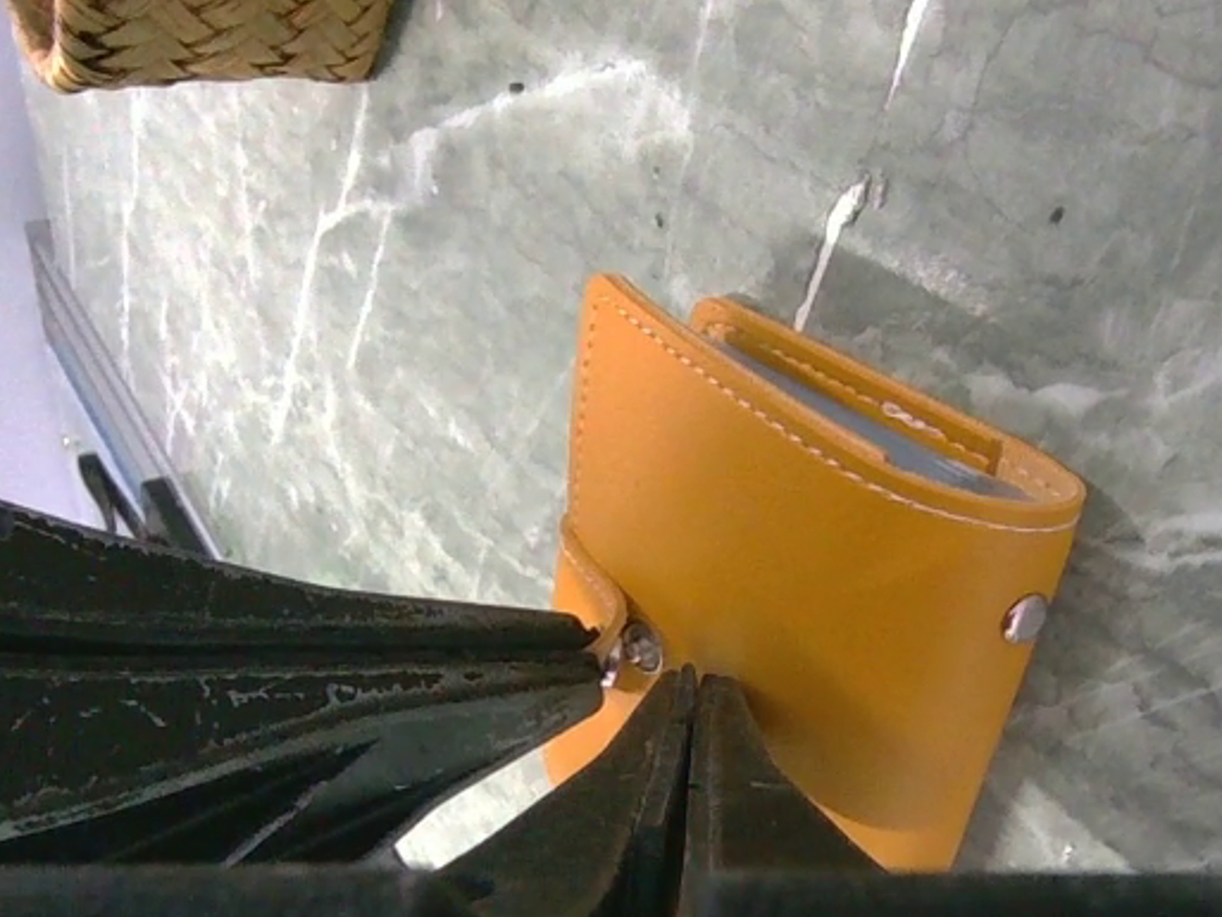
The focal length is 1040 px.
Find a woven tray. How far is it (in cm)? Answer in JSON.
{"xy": [308, 46], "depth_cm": 20.6}
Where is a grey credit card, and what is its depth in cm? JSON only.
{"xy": [975, 479], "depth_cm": 12.4}
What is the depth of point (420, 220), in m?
0.231
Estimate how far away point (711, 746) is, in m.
0.109
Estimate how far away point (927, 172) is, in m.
0.128
